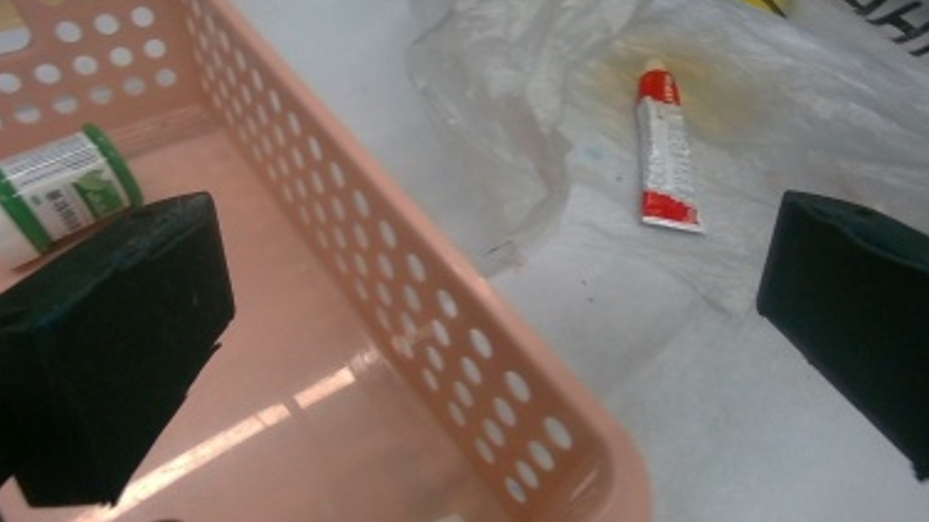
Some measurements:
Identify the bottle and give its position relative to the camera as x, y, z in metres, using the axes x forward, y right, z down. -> 0.202, -0.161, -0.020
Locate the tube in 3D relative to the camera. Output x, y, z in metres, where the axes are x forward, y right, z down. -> 0.291, 0.106, -0.049
